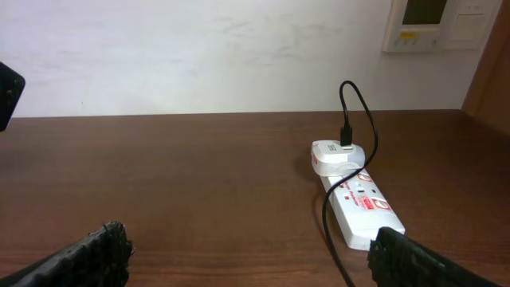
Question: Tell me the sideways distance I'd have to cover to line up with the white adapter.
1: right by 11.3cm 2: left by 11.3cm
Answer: 1

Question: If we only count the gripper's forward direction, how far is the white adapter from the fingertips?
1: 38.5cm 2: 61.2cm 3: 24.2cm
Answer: 3

